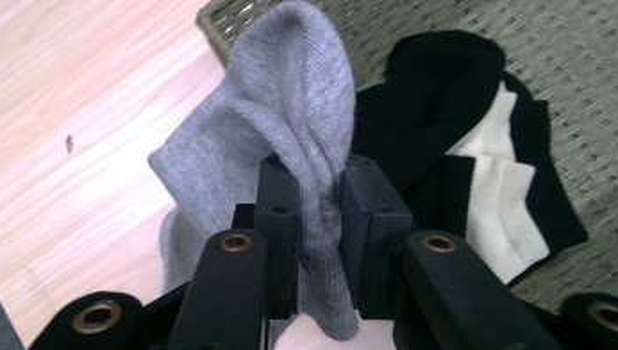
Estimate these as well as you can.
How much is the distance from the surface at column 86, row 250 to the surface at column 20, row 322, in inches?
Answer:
About 2.9 in.
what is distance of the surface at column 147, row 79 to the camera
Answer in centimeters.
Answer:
About 31.9 cm.
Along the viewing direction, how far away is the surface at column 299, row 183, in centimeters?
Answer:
About 10.1 cm.
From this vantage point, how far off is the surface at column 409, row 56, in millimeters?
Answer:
About 290 mm.
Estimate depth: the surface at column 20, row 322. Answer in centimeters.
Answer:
About 28.4 cm.
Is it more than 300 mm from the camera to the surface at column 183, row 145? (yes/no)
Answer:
No.
